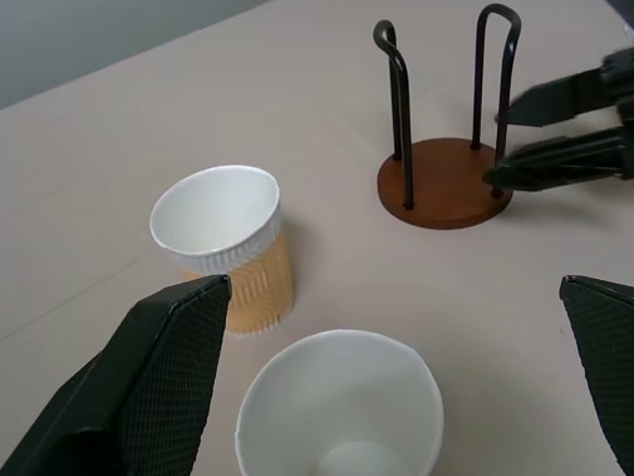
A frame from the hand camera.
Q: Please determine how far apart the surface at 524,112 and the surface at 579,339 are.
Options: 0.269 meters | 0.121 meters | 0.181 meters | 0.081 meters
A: 0.269 meters
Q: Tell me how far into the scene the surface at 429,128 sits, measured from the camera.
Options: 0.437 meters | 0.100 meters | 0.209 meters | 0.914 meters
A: 0.437 meters
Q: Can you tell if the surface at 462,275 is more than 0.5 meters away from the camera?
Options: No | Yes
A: No
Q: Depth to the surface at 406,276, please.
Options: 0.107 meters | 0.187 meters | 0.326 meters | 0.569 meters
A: 0.326 meters
